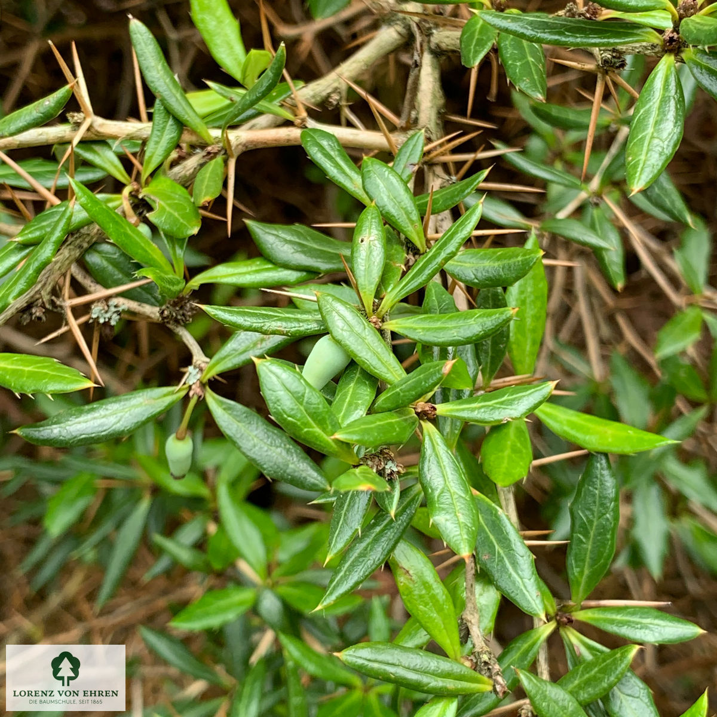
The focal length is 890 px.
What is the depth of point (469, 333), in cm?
19.2
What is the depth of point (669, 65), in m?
0.200
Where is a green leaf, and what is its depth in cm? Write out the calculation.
Position in the image: (567, 30)
Edges: (480, 15), (659, 39)
Size in pixels = √((659 - 480)² + (39 - 15)²) = 181 px
Actual size ≈ 4.0 cm
Distance = focal length · actual size / size in pixels = 890 · 4.0 / 181 = 19.7 cm
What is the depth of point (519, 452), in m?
0.217
